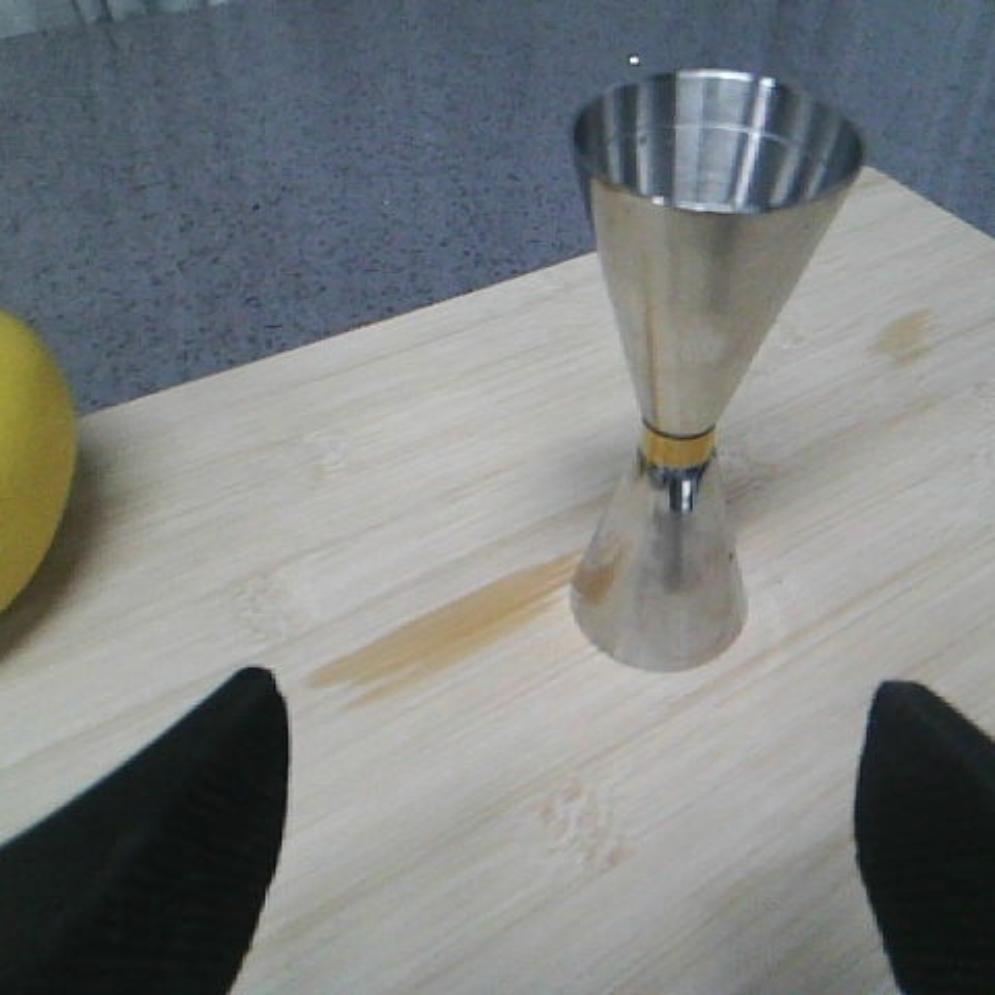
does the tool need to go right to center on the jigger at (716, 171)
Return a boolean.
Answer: true
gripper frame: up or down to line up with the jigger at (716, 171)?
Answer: up
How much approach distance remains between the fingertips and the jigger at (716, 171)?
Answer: approx. 8.5 centimetres
